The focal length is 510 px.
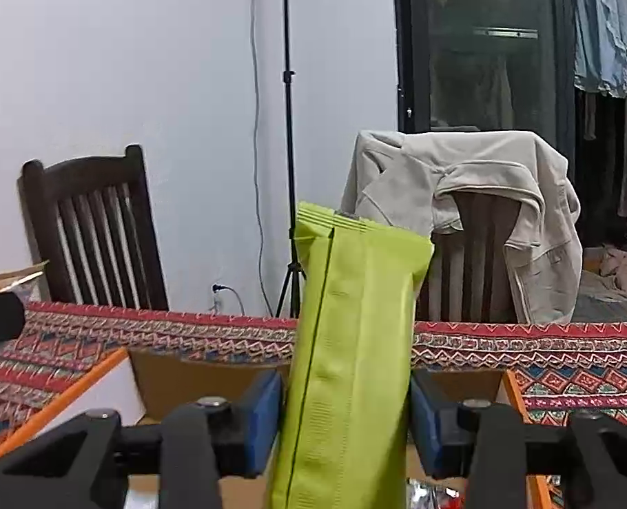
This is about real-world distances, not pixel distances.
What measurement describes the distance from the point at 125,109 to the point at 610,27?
7.118 feet

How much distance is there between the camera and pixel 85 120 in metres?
1.006

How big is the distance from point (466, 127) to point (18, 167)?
163.0 cm

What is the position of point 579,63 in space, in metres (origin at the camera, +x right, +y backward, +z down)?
(1.305, -2.173, -0.961)

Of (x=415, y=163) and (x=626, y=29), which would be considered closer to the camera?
(x=415, y=163)

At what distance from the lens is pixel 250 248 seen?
1.832 m

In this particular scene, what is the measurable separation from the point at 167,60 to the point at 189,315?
0.905 meters

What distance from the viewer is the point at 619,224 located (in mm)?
2974

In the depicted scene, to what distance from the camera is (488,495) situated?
0.063 meters

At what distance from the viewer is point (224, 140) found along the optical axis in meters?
1.637

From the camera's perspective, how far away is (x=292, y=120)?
1.785m

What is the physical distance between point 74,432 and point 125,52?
1.240 m

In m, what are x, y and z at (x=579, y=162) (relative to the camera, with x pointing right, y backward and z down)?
(1.644, -2.850, -0.581)

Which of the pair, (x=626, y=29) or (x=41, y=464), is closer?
(x=41, y=464)

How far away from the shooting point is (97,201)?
40.73 inches

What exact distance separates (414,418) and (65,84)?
105.3 cm

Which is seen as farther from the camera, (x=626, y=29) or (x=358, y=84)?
(x=626, y=29)

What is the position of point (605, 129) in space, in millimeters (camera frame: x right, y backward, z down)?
(1790, -2731, -784)

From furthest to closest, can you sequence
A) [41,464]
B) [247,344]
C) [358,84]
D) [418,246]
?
[358,84] → [247,344] → [418,246] → [41,464]

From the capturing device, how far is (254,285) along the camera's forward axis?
6.115ft

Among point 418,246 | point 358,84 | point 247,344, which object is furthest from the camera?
point 358,84

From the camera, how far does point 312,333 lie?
13.6cm

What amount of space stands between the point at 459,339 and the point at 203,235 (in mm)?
1093
